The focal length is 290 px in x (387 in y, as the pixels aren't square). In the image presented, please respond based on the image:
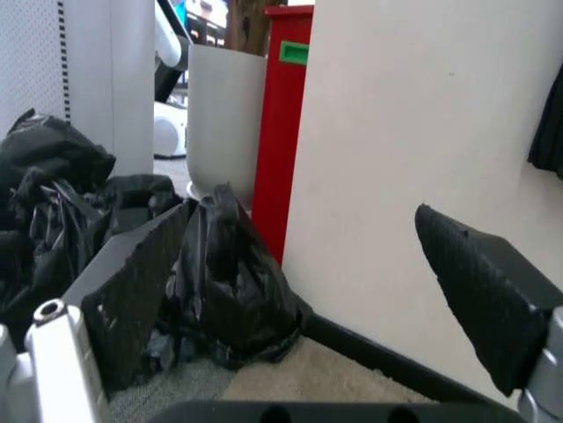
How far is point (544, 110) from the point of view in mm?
452

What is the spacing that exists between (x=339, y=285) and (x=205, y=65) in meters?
0.657

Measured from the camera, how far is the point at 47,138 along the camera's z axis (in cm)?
72.6

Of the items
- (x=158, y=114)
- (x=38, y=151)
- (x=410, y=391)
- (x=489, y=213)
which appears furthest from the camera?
(x=158, y=114)

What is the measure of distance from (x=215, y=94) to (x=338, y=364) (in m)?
0.689

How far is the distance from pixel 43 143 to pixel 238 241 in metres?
0.561

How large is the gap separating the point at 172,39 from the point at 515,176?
1806 mm

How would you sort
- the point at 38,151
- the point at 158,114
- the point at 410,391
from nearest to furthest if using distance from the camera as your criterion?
the point at 410,391
the point at 38,151
the point at 158,114

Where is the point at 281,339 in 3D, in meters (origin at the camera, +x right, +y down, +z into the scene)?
(0.003, 0.208, 0.627)

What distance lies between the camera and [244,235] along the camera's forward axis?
23.87 inches

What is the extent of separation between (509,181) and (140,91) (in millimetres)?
1001

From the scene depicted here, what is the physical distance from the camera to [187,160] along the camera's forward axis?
1043 mm

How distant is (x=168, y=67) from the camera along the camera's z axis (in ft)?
5.969

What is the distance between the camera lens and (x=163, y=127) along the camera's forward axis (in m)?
1.746

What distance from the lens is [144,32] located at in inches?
35.91

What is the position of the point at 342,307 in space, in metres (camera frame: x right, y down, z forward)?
(0.144, 0.162, 0.662)

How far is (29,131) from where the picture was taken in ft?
2.343

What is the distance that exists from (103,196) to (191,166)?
33.5cm

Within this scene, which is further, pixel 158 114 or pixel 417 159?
pixel 158 114

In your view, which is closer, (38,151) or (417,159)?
(417,159)

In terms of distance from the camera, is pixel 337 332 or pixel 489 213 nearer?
pixel 489 213

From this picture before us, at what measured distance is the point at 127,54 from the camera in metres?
0.875

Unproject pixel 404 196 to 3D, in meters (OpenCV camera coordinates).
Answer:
(0.247, -0.025, 0.571)
